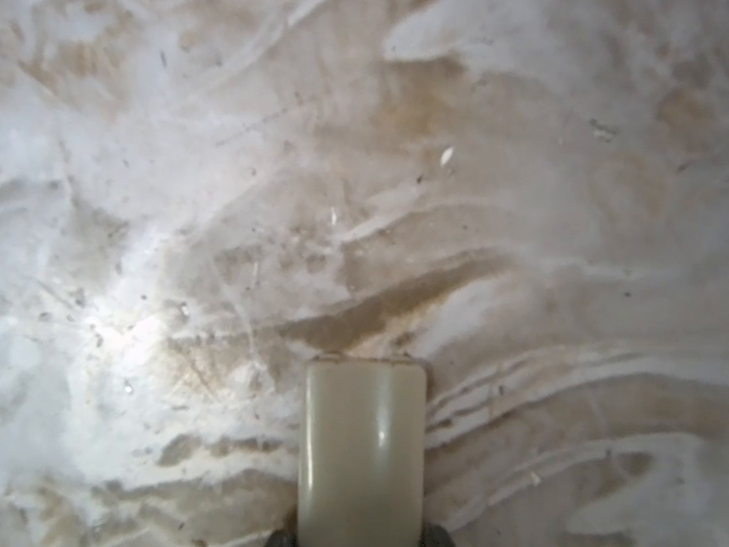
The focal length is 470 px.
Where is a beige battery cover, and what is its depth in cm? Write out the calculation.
Location: (361, 463)
Edges: (298, 511), (421, 515)
Span in the image = sqrt((421 - 298)**2 + (515 - 511)**2) = 123 px
Physical span ~ 2.4 cm
Distance = focal length * physical span / span in the image = 470 * 2.4 / 123 = 9.2 cm
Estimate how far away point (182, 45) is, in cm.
8.1
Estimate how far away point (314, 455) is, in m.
0.088
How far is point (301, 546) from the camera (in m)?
0.090
